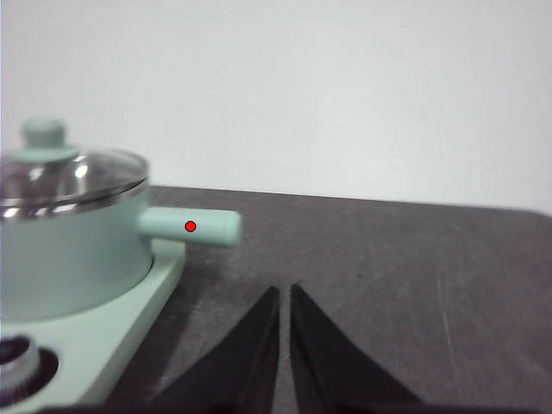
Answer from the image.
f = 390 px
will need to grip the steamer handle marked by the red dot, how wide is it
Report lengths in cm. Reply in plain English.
From the image, the width of the steamer handle marked by the red dot is estimated at 2.8cm.
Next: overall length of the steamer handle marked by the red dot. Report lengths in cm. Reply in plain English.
The estimate for the length of the steamer handle marked by the red dot is 8.4cm.
